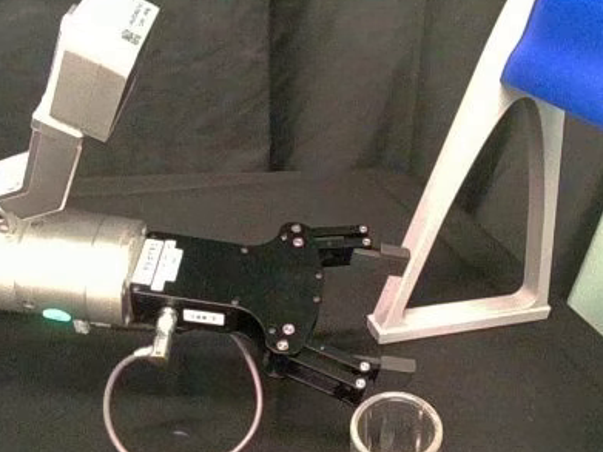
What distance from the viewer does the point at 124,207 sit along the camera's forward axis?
67.0 centimetres

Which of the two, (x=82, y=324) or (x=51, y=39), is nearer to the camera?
(x=82, y=324)

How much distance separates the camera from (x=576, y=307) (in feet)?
3.14

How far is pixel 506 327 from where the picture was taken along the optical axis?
1.656 ft

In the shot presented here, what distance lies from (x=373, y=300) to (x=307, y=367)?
23.0 centimetres

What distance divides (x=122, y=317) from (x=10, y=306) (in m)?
0.06

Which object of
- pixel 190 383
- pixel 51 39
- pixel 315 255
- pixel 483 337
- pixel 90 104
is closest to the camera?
pixel 90 104

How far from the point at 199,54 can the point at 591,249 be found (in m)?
0.64

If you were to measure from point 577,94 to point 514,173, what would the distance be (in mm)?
548

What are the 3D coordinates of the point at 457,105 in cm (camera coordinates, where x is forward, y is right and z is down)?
(79.6, 20.4, -15.6)

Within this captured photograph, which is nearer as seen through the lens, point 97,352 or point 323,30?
point 97,352

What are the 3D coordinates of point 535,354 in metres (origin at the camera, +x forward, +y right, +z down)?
(0.476, 0.190, 0.104)

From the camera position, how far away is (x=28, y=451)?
1.168ft

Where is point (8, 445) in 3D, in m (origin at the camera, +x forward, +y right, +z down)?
(0.359, -0.174, 0.130)

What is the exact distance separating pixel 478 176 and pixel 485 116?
1.550ft

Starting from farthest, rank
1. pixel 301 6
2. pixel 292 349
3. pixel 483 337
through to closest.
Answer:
1. pixel 301 6
2. pixel 483 337
3. pixel 292 349

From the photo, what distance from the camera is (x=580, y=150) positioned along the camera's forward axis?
81.8cm

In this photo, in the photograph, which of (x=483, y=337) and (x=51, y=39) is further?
(x=51, y=39)

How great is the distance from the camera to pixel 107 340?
1.484 feet

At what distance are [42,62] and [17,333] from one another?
1.114 feet

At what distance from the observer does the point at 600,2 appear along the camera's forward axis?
0.33 m

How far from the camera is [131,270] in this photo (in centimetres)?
30.9

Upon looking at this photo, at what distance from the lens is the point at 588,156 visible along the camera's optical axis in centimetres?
82.4
